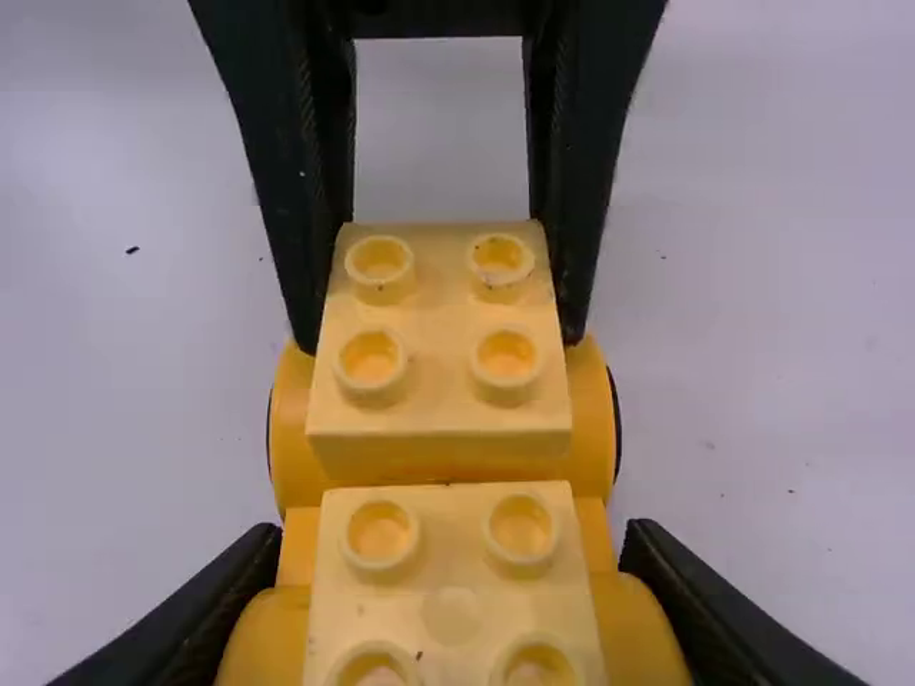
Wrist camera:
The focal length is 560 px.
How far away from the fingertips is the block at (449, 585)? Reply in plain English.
From the fingertips, the distance to the block at (449, 585) comes to 3.4cm.

